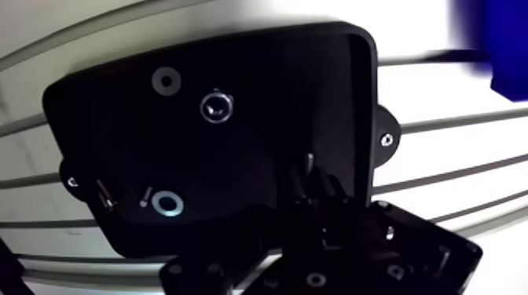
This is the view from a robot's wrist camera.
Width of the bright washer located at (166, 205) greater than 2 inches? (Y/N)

N

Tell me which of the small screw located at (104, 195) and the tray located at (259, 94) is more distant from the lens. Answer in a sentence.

The small screw sits farther back.

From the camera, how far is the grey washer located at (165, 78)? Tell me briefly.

Around 6.4 inches.

